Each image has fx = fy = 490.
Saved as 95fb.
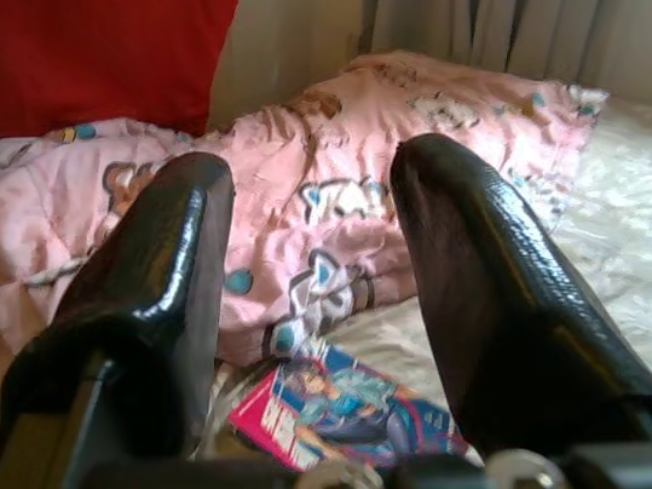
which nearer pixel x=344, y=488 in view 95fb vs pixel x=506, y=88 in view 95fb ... Pixel x=344, y=488 in view 95fb.
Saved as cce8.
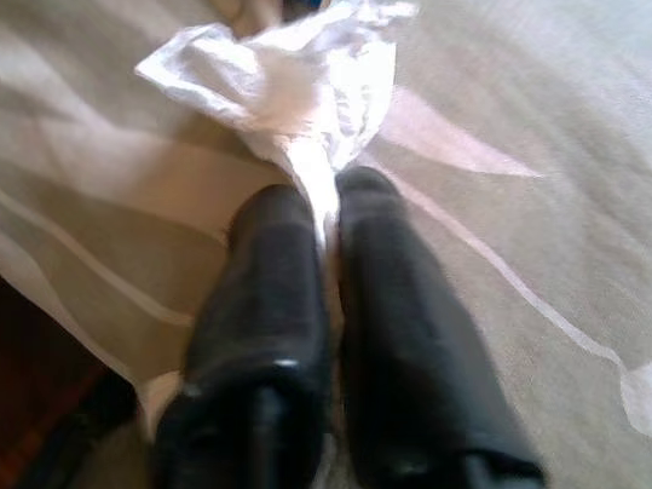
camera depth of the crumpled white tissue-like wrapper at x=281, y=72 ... 9 cm.
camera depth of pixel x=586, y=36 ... 12 cm.
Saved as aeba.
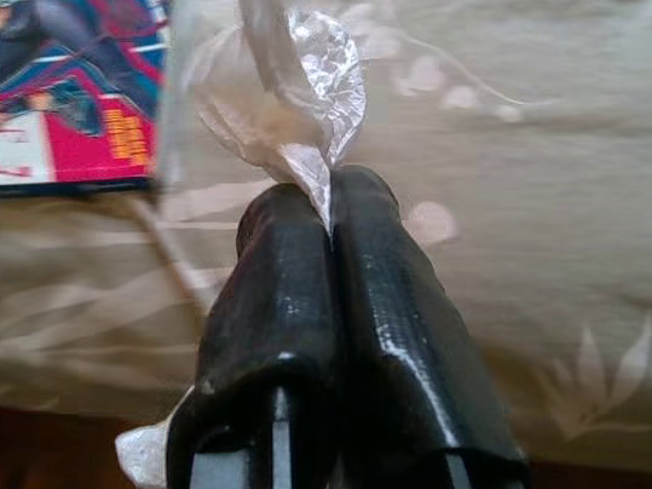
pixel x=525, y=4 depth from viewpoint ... 24 cm.
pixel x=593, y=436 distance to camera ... 23 cm.
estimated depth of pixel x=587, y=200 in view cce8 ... 11 cm.
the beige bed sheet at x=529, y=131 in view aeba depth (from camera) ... 23 cm.
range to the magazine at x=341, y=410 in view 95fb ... 52 cm.
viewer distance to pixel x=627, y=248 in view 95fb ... 82 cm.
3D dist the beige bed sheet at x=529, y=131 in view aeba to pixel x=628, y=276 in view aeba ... 8 cm.
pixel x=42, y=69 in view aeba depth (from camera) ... 24 cm.
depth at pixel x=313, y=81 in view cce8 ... 10 cm.
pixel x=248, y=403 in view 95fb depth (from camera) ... 52 cm.
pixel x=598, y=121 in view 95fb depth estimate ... 126 cm.
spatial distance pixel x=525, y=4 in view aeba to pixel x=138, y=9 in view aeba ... 20 cm.
